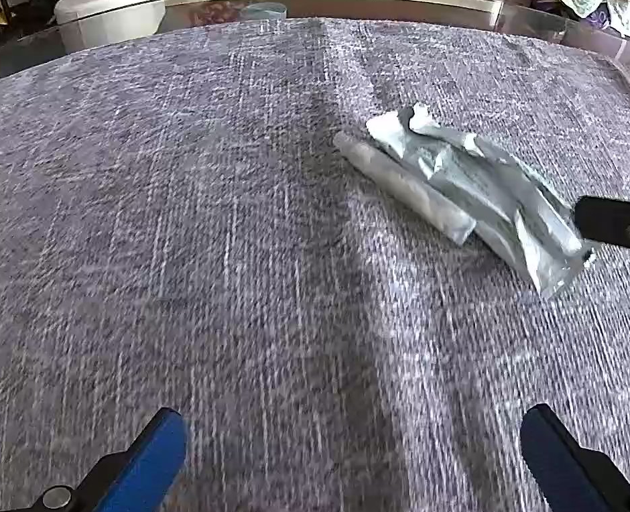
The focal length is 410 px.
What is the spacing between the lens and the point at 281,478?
0.130 metres

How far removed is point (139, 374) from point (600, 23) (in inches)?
65.85

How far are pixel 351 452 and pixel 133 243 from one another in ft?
0.447

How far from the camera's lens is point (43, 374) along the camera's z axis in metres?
0.149

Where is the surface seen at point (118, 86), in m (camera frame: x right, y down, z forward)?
(-0.148, -0.128, 0.265)

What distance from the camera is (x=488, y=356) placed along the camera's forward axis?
0.512 feet

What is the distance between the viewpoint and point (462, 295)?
17.2cm

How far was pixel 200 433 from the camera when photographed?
0.456 feet

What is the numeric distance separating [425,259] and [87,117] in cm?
24.0

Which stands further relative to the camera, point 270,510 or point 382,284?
point 382,284

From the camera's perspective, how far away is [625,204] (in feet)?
0.397

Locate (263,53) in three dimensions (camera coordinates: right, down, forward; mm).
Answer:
(-41, -150, 280)

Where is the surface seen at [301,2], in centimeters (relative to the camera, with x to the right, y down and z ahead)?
(-2.0, -26.0, 36.6)

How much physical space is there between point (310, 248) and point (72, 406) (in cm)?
12.6

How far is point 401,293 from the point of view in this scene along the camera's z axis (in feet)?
0.562

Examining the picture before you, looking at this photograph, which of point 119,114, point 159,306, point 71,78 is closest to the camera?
point 159,306

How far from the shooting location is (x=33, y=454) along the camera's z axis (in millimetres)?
129

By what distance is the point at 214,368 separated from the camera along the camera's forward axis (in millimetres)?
153

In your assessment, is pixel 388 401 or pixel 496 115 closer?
pixel 388 401

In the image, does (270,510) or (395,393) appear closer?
(270,510)

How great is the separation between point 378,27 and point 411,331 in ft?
0.888

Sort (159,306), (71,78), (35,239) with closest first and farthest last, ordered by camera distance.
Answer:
(159,306) → (35,239) → (71,78)

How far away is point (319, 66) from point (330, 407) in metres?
0.224
